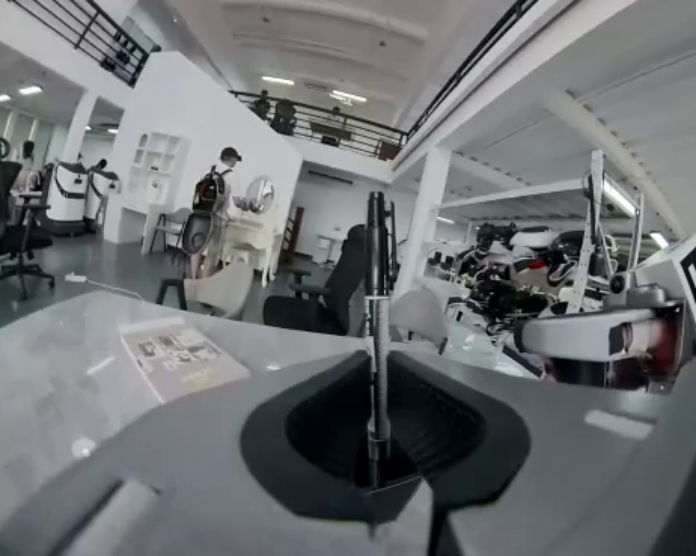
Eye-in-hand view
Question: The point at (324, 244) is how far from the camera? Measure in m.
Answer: 5.376

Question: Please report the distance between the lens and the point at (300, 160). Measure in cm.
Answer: 341.0

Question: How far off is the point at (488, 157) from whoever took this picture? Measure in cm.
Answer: 271.0

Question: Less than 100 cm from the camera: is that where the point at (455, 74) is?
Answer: No.

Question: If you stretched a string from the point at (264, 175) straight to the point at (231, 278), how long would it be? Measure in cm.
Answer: 288.1

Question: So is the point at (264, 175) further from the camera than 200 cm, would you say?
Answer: Yes.

